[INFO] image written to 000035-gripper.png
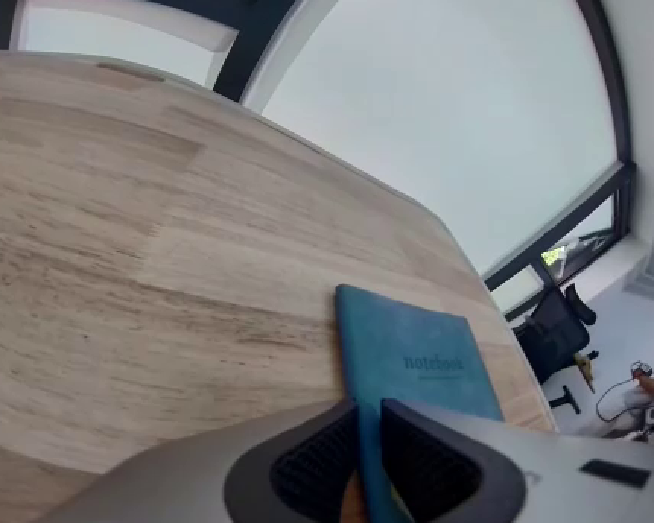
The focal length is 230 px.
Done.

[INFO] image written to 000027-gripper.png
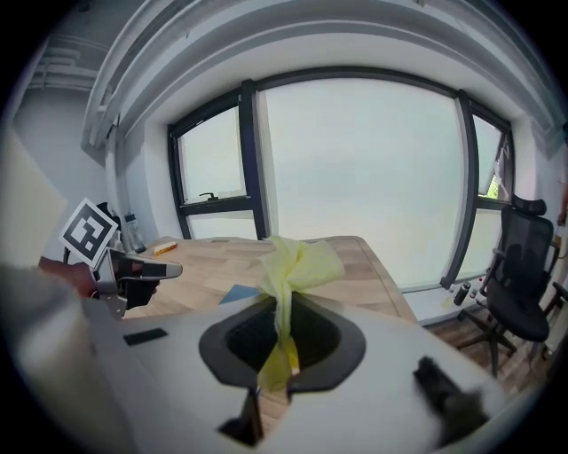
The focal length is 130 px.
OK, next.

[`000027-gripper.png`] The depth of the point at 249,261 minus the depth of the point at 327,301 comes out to 0.37m.
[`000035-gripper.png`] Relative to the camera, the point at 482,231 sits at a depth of 1.08m.
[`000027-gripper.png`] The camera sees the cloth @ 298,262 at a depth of 0.11m.
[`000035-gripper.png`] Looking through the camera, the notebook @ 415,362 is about 0.13m away.
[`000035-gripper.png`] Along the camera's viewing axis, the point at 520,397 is 0.19m out.
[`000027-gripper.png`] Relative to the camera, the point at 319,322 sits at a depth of 0.07m.
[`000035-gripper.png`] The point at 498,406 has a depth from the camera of 0.14m.
